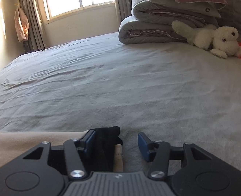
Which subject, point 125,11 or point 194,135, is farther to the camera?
point 125,11

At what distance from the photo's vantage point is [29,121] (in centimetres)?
23.7

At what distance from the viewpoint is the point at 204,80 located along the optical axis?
0.27 metres

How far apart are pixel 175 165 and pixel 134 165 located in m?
0.04

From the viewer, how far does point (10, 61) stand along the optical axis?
177.4cm

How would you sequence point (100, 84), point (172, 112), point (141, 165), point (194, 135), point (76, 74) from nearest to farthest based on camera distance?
point (141, 165) < point (194, 135) < point (172, 112) < point (100, 84) < point (76, 74)

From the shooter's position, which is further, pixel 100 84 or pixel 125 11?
pixel 125 11

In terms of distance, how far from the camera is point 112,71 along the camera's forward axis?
0.39 m

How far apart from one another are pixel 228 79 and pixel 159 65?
0.20 metres

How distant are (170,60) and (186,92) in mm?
183

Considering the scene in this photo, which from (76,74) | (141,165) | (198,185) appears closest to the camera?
(198,185)

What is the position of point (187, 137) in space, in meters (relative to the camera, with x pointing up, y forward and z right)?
(-0.050, 0.156, 0.087)

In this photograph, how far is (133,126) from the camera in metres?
0.19

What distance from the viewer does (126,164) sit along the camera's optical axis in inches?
4.99

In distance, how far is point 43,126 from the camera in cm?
22.0

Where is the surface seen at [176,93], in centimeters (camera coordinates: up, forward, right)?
(0.8, 24.6, 10.6)

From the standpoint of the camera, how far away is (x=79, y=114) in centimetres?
23.5

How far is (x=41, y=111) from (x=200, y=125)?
12.00 inches

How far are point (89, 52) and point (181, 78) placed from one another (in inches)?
20.26

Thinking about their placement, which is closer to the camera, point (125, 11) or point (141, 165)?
point (141, 165)

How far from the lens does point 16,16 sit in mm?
1593

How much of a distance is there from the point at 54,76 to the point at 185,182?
0.49m

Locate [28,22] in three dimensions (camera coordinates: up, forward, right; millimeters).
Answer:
(1433, 1804, -1702)
